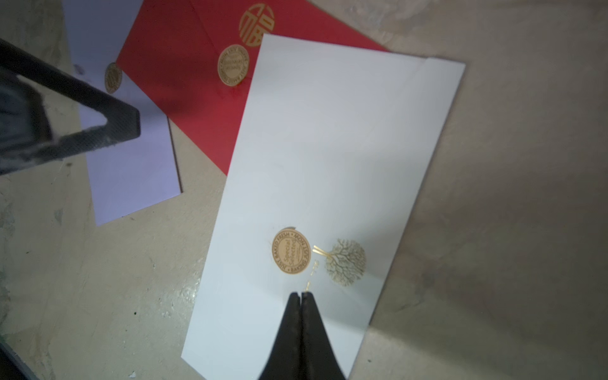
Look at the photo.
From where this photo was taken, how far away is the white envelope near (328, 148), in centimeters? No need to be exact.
12 centimeters

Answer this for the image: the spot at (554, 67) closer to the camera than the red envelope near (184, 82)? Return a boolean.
true

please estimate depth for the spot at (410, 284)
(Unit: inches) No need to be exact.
4 inches

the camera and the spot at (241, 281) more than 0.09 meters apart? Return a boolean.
true

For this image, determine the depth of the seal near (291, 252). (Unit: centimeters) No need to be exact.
13 centimeters

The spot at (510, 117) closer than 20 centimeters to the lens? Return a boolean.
true

